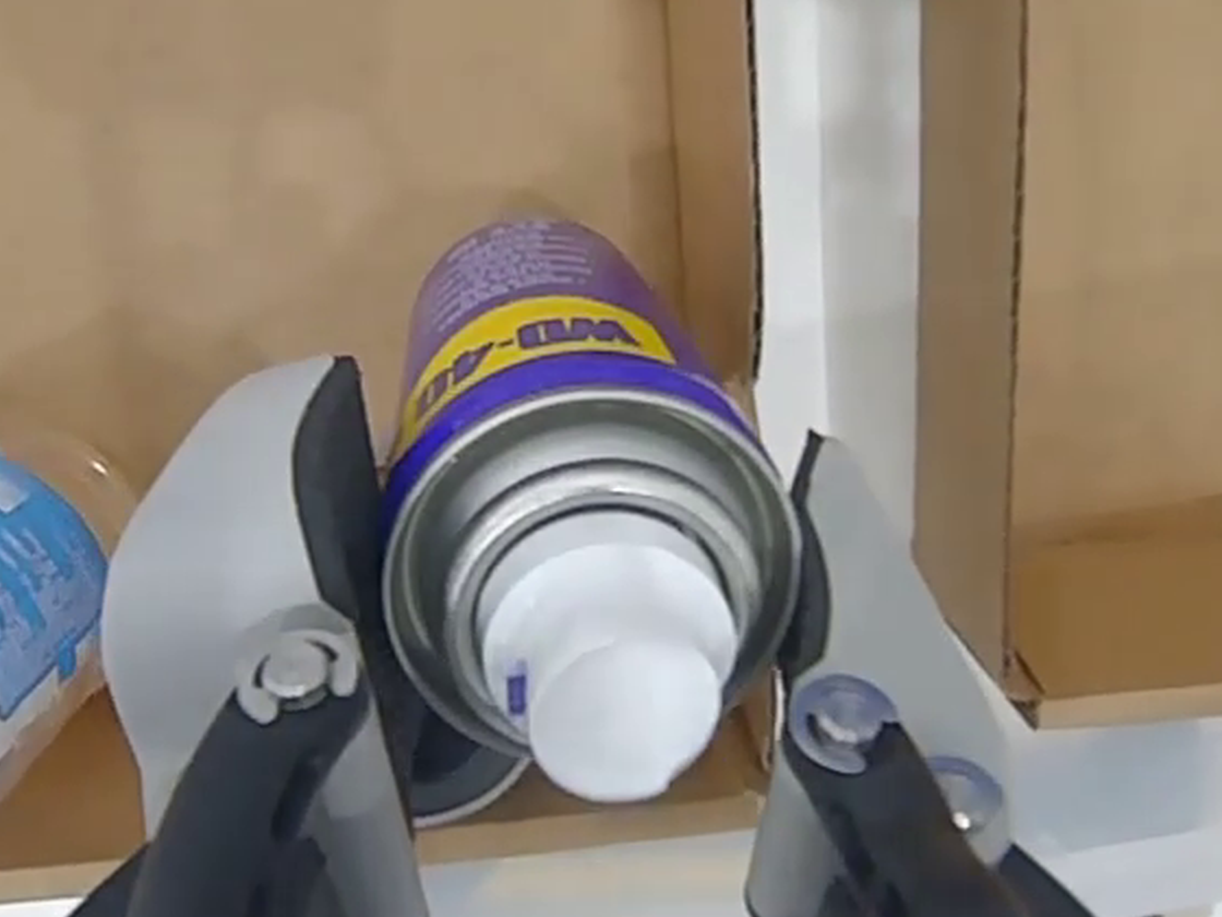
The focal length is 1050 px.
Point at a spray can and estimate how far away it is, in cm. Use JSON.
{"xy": [594, 553], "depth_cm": 10.2}
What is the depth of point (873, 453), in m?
0.238
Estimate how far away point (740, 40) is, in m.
0.152
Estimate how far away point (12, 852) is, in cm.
18.5
